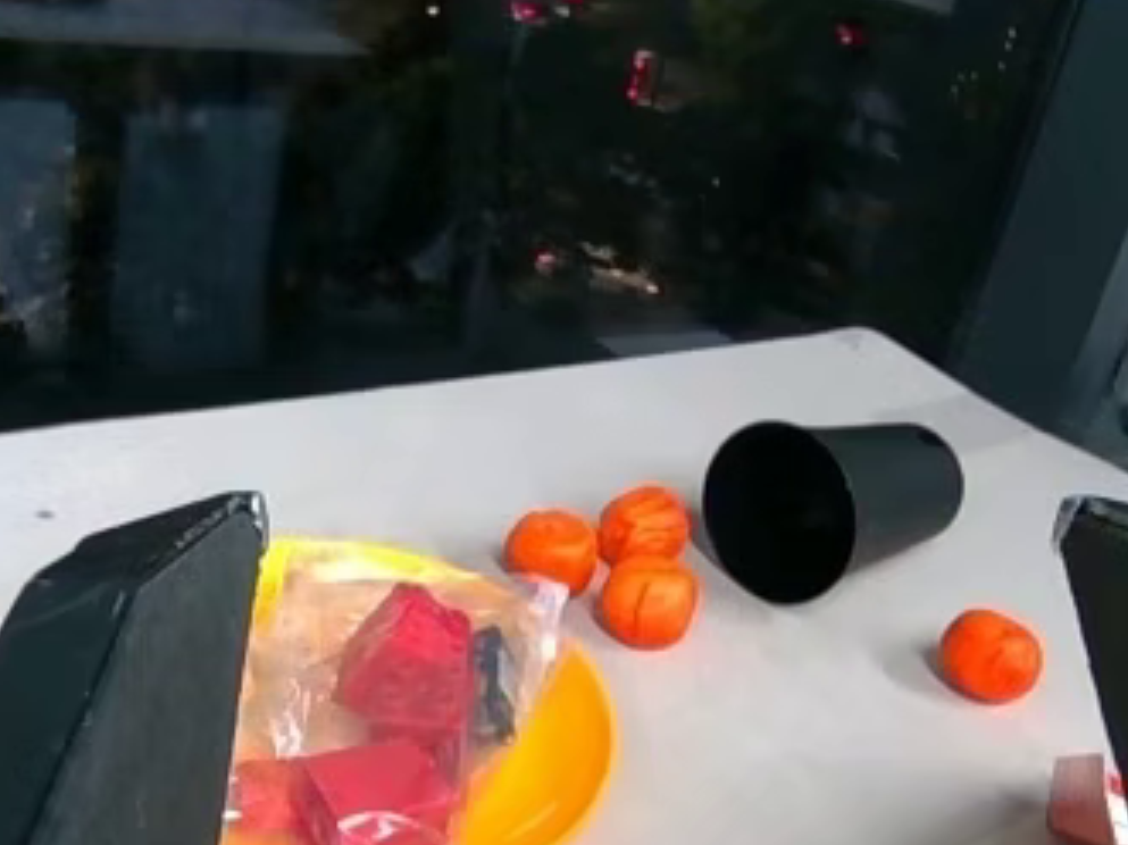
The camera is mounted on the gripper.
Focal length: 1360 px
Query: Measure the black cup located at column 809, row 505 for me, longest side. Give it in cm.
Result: Best guess, 12.1cm.
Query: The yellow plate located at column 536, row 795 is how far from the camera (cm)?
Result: Approximately 45.6cm.
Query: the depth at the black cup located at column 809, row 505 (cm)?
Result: It's 65.8cm away.
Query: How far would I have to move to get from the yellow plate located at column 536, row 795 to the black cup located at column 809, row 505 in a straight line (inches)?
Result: 10.1in
